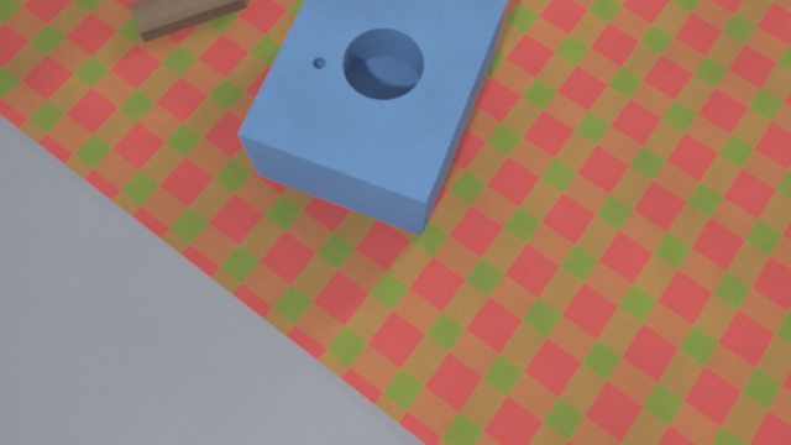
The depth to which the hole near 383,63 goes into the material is 1 inch.
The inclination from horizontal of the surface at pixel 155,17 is 0 degrees.
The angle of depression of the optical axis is 72 degrees.
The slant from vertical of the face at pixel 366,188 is 0 degrees.
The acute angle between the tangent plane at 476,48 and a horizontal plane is 0 degrees.
